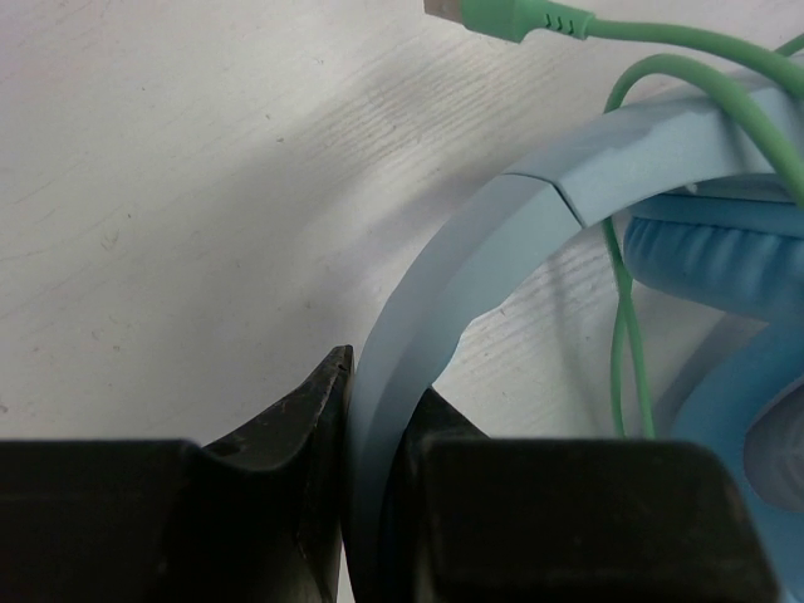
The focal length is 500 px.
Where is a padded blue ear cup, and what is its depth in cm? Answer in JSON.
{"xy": [730, 256], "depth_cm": 9.3}
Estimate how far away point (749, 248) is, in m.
0.091
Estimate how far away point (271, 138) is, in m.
0.159
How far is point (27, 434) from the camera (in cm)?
16.8
